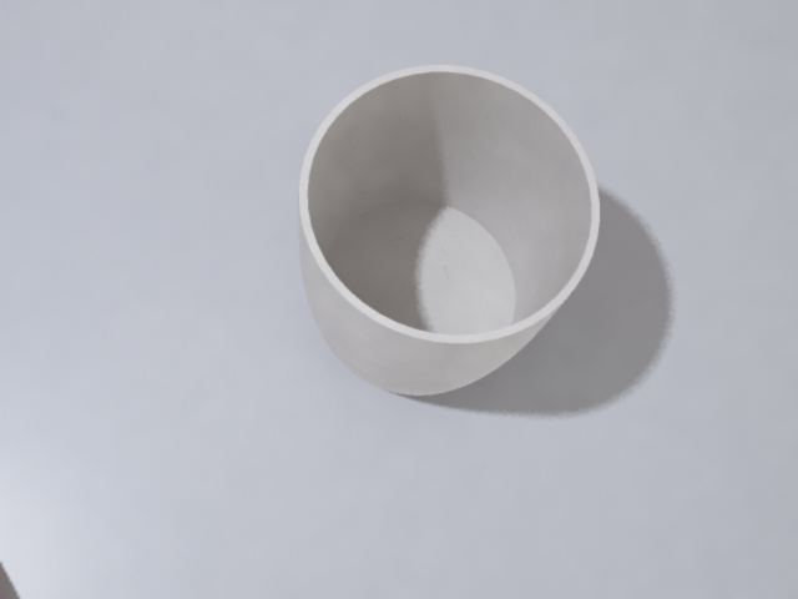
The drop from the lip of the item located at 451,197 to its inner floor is 11 cm.
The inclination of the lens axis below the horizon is 70°.
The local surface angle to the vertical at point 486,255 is 90°.
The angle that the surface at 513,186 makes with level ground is 86°.
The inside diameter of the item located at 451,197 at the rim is 11 cm.
